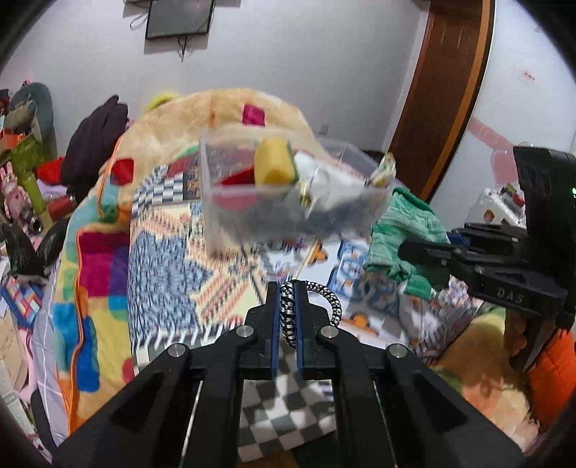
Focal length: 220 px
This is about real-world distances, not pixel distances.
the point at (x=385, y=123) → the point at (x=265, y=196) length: 235.5cm
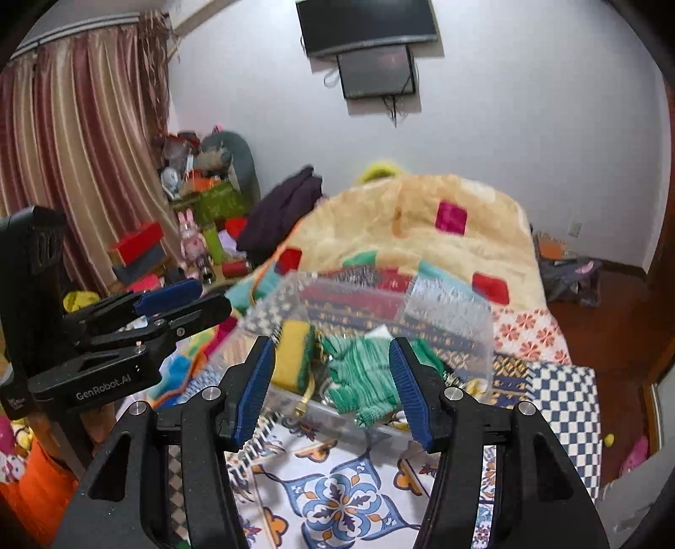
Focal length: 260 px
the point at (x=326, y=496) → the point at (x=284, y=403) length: 10.1cm
